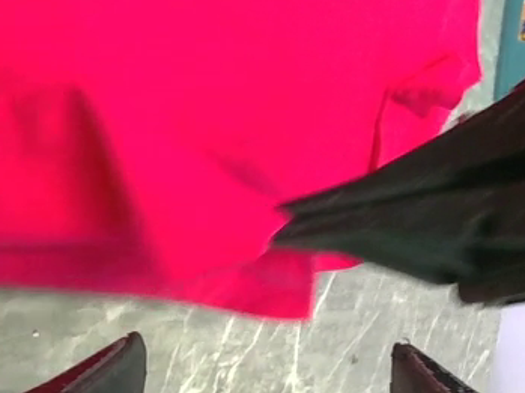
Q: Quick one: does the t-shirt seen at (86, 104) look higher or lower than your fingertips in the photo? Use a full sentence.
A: In the photo, the t-shirt seen at (86, 104) appears higher than the fingertips.
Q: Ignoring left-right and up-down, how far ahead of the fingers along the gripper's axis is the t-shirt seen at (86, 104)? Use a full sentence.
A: The approach-axis offset between the TCP and the t-shirt seen at (86, 104) is 69 mm.
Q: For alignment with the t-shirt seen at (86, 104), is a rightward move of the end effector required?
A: nope
